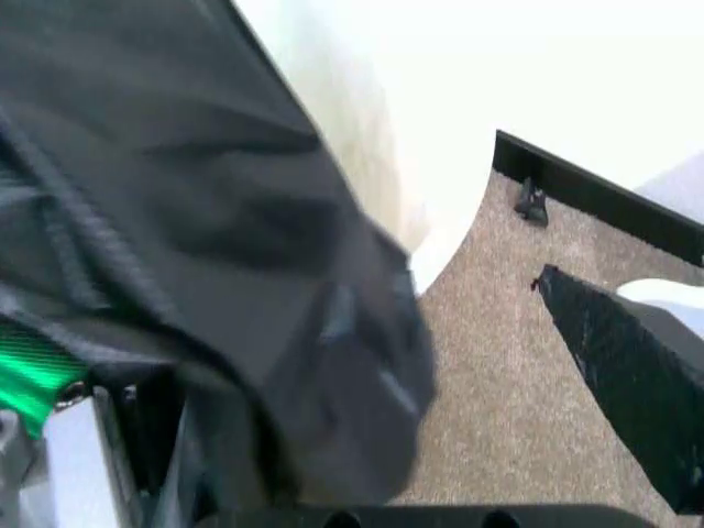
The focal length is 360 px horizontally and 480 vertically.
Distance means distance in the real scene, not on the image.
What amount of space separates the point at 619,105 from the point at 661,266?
8.63 inches

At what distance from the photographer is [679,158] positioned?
1.460 ft

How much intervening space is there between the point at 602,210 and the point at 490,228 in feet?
0.58

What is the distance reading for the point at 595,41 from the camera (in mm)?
392

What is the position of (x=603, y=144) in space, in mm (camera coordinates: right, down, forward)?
(333, -119, 460)

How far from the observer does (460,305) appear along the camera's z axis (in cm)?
45.0

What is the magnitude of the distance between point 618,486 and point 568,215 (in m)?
0.28

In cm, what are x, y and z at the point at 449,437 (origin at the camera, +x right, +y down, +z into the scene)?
(11.0, 14.0, 38.7)

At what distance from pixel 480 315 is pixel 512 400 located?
0.275 feet

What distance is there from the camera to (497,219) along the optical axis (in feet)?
1.66

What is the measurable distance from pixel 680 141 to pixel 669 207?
87 mm

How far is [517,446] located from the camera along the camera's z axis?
398 millimetres

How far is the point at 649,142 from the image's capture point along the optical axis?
443 mm

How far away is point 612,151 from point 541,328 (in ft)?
0.65

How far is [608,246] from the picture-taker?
0.52 m

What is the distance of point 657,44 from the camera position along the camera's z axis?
379 mm

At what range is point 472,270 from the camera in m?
0.47

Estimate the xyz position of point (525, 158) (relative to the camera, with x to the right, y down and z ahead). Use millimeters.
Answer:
(250, -114, 501)

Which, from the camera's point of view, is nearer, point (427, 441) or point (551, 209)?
point (427, 441)
